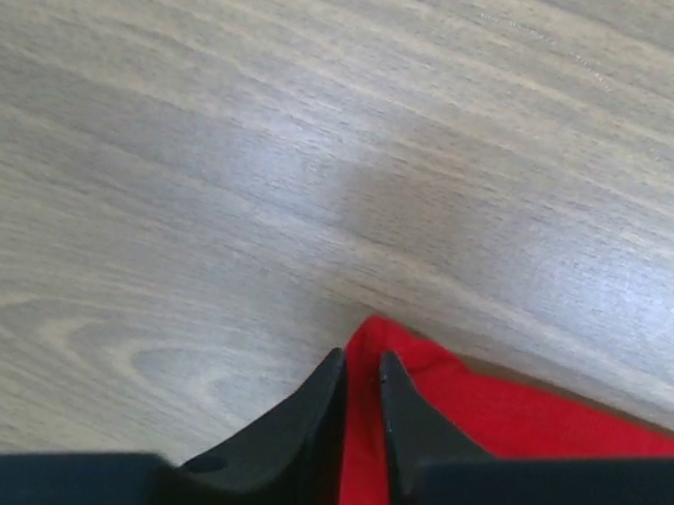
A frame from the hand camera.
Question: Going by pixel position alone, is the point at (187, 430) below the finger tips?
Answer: yes

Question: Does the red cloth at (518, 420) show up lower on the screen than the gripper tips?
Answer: yes

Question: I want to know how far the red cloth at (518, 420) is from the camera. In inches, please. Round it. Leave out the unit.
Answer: 7

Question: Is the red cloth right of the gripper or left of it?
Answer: right

